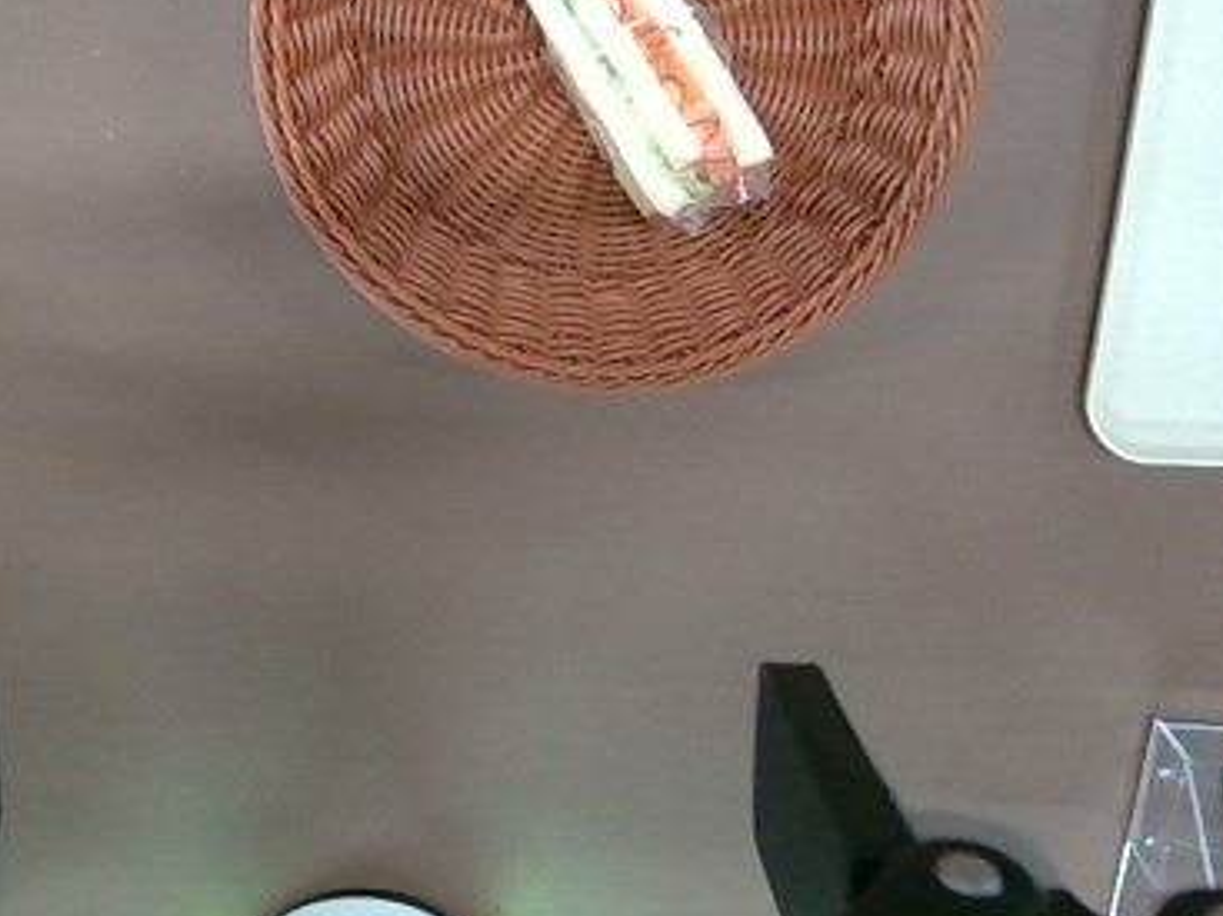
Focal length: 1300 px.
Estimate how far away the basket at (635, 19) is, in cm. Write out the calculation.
Real span ≈ 28.9 cm
Edges: (254, 19), (984, 19)
Span in pixels = 984 - 254 = 730 px
Depth = focal length · real span / span in pixels = 1300 · 28.9 / 730 = 51.5 cm
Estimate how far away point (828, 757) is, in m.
0.123
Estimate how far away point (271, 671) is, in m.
0.673
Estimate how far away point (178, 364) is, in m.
0.627
